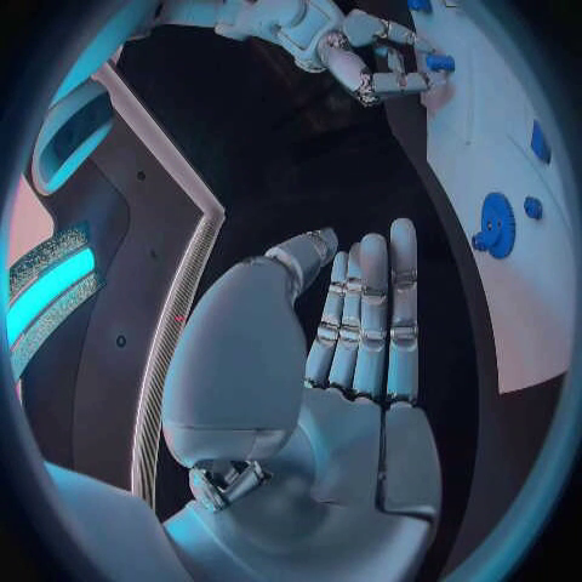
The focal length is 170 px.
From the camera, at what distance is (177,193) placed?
4.582ft

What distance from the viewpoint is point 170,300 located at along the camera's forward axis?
1265mm

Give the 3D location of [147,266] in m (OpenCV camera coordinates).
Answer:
(-1.303, -0.179, 1.128)

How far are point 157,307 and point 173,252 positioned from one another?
45.5 centimetres

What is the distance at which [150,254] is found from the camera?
1.160 m

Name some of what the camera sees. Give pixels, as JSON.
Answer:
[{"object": "peg", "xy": [439, 62]}]

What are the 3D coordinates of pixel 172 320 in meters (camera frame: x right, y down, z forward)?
(-1.079, 0.216, 1.242)

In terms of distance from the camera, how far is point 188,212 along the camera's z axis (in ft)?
4.910

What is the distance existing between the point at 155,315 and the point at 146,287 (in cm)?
21.8

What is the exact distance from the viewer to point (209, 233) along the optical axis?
62.85 inches

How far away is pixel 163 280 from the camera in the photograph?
1.242m

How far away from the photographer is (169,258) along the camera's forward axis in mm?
1303

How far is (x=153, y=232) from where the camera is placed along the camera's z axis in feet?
3.888
